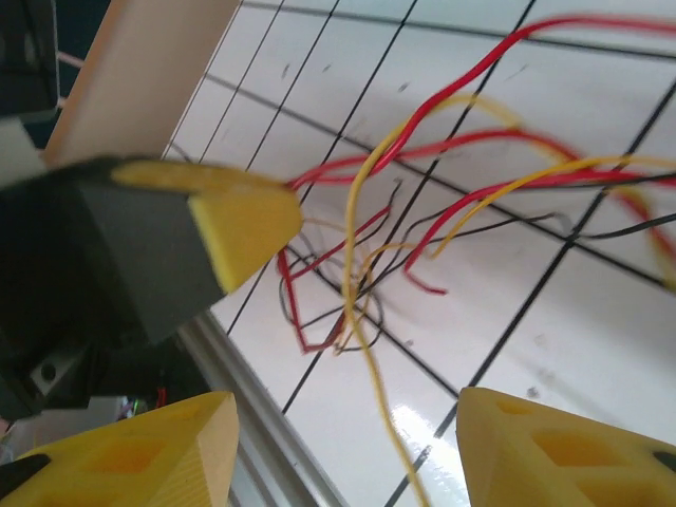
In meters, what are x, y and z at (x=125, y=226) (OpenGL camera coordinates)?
(-0.065, 0.010, -0.128)

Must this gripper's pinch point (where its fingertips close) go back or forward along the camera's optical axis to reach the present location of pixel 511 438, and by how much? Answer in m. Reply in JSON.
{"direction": "back", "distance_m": 0.026}

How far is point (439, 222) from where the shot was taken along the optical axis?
0.258m

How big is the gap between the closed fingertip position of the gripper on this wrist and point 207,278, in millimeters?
68

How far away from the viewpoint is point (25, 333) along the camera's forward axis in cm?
12.0

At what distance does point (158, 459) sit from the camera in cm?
6.3

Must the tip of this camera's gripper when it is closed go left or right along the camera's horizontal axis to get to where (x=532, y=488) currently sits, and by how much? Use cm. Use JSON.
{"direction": "right", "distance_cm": 2.6}

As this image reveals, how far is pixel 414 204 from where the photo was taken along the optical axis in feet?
0.911

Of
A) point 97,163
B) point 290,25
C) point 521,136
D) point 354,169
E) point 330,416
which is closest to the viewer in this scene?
point 97,163

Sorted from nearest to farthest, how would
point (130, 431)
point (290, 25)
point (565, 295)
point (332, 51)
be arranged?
point (130, 431) < point (565, 295) < point (332, 51) < point (290, 25)

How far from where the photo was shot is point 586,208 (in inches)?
8.21

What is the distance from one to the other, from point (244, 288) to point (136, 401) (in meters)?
0.167

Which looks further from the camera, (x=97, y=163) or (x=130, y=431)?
(x=97, y=163)

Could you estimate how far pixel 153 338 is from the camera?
0.143 metres

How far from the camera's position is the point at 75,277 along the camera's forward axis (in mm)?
133

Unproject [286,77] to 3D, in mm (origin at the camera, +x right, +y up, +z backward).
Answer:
(-51, 180, -415)

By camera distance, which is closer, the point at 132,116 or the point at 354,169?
the point at 354,169

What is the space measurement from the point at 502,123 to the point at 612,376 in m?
0.152

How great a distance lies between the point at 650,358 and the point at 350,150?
9.25 inches

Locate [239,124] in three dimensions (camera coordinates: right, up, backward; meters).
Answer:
(-0.108, 0.146, -0.455)

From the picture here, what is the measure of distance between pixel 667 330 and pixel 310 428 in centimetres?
21.2

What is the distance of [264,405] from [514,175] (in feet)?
0.781

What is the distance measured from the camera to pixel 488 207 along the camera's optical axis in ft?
0.796

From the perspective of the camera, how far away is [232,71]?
495 millimetres

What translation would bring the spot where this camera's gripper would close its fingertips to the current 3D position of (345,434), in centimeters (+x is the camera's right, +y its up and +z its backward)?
(0.3, -7.9, -17.4)

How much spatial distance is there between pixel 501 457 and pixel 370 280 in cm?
21.6

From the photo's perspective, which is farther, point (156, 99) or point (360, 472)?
point (156, 99)
